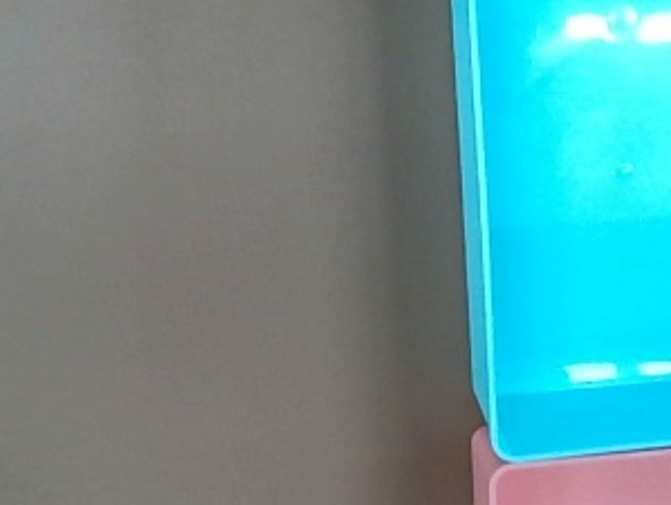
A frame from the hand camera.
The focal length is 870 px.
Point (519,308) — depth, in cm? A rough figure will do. 60 centimeters
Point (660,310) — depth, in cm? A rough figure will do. 61 centimeters
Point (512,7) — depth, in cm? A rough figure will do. 58 centimeters
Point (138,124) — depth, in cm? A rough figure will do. 58 centimeters
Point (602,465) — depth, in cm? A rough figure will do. 62 centimeters
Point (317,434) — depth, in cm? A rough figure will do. 61 centimeters
